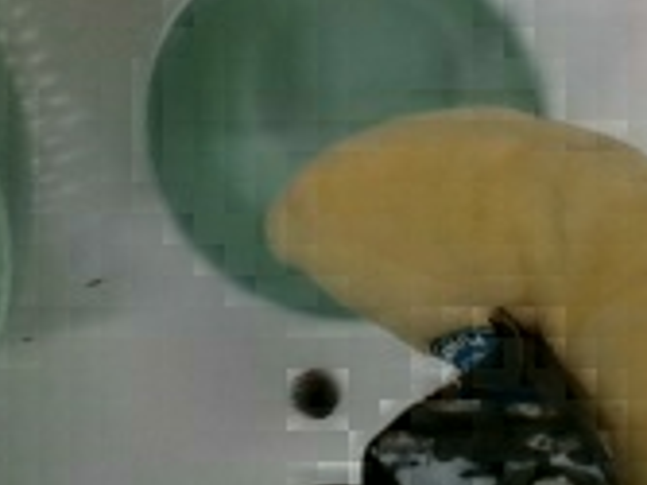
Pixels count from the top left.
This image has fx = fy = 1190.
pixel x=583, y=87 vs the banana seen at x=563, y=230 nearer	The banana seen at x=563, y=230.
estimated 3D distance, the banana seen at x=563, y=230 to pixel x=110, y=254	25.8 centimetres.
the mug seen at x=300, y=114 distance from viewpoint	39.6 centimetres.
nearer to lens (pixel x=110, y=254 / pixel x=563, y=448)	Pixel x=563, y=448.
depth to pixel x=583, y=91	39.9 centimetres.
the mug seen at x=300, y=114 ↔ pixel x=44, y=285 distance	10.2 centimetres.
